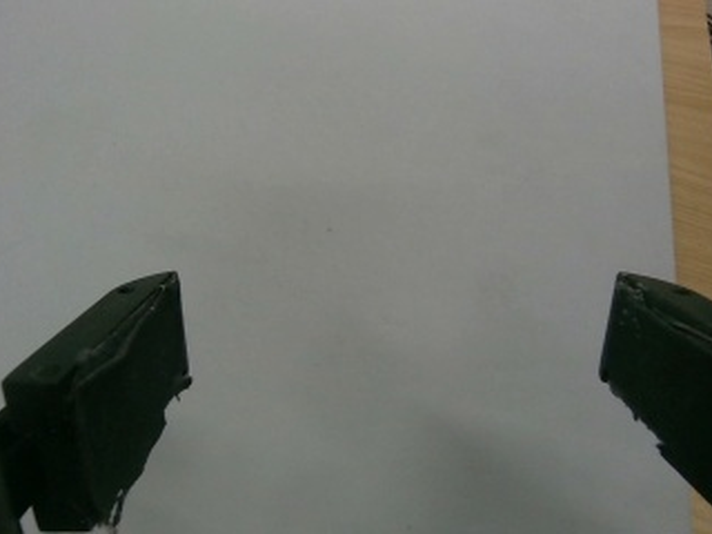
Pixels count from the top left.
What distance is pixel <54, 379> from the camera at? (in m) approx. 0.060 metres
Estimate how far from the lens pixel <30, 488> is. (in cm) approx. 6.2 centimetres
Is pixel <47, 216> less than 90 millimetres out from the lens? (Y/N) N
